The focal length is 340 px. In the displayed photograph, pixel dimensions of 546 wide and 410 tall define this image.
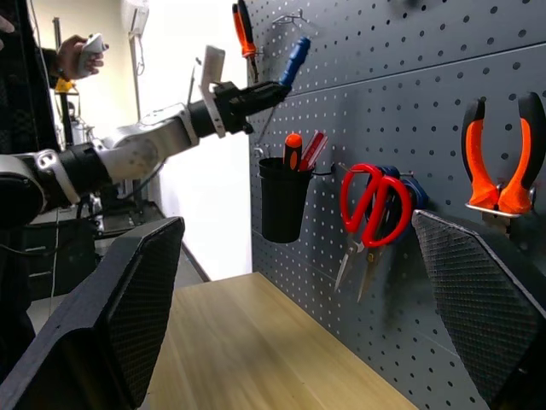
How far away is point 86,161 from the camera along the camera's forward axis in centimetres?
37.2

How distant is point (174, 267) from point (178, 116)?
0.344 metres

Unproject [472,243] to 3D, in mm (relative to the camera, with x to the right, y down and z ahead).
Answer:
(47, 9, 75)

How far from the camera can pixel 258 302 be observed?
0.675 m

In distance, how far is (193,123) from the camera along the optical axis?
1.359 ft

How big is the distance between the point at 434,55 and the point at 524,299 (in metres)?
0.325

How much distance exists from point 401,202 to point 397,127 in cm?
8.7

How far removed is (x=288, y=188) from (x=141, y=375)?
0.425 m

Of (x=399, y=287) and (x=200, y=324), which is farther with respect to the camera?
(x=200, y=324)

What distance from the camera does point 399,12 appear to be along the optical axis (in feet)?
1.145

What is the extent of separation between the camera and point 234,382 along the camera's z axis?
1.516 feet

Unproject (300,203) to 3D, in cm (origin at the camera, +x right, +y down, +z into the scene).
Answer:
(5.0, -0.3, 51.3)

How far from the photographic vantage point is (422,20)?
32.6cm

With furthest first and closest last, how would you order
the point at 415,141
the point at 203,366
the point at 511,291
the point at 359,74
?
the point at 203,366, the point at 359,74, the point at 415,141, the point at 511,291

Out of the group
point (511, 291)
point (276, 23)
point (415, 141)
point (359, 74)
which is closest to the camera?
point (511, 291)

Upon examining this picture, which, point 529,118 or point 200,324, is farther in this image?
point 200,324

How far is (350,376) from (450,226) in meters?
0.446

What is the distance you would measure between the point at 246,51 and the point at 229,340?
1.754 feet

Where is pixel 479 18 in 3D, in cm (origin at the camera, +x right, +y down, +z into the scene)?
(17.8, -15.8, 27.8)

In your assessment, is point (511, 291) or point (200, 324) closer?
point (511, 291)

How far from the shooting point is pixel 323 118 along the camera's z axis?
0.487m

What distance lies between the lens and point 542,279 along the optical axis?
0.064m

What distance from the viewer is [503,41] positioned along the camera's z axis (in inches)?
10.34
